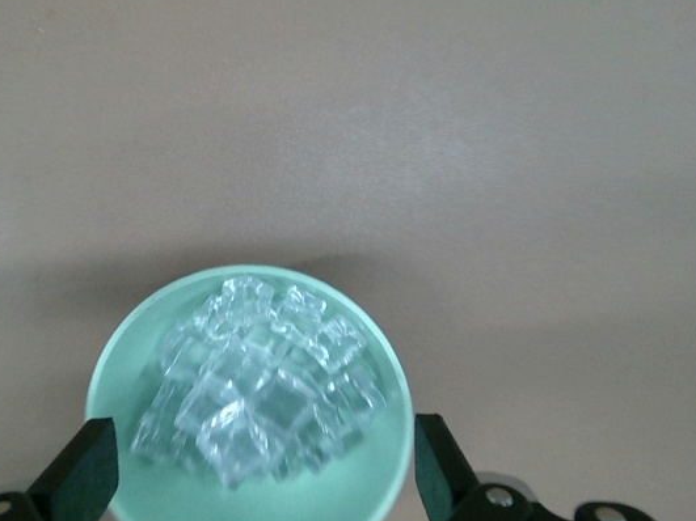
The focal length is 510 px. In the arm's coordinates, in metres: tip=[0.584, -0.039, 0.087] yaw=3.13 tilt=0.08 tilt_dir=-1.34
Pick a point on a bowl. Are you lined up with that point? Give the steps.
Bowl: at (139, 507)
Going straight down, the gripper lands at: (276, 368)
Error right in the picture ≈ -0.058 m
Error up in the picture ≈ -0.056 m
Picture right, in the arm's axes = (cos(yaw), sin(yaw)) = (cos(3.13), sin(3.13)) = (-1.000, 0.012)
Picture up, in the arm's axes = (-sin(yaw), cos(yaw)) = (-0.012, -1.000)
Move = error right × picture right + error up × picture up = -0.058 × (-1.000, 0.012) + (-0.056) × (-0.012, -1.000) = (0.059, 0.055) m
Target = tip + move = (0.584, -0.039) + (0.059, 0.055) = (0.643, 0.016) m
Distance to move = √(0.059² + 0.055²) = 0.081 m
Lined up (within 0.02 m)? 0.081 ≥ 0.02, so no
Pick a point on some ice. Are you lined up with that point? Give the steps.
Ice: at (257, 384)
Going straight down, the gripper lands at: (276, 368)
Error right in the picture ≈ -0.009 m
Error up in the picture ≈ -0.008 m
Picture right, in the arm's axes = (cos(yaw), sin(yaw)) = (cos(3.13), sin(3.13)) = (-1.000, 0.012)
Picture up, in the arm's axes = (-sin(yaw), cos(yaw)) = (-0.012, -1.000)
Move = error right × picture right + error up × picture up = -0.009 × (-1.000, 0.012) + (-0.008) × (-0.012, -1.000) = (0.009, 0.008) m
Target = tip + move = (0.584, -0.039) + (0.009, 0.008) = (0.593, -0.031) m
Distance to move = √(0.009² + 0.008²) = 0.012 m
Lined up (within 0.02 m)? 0.012 < 0.02, so yes
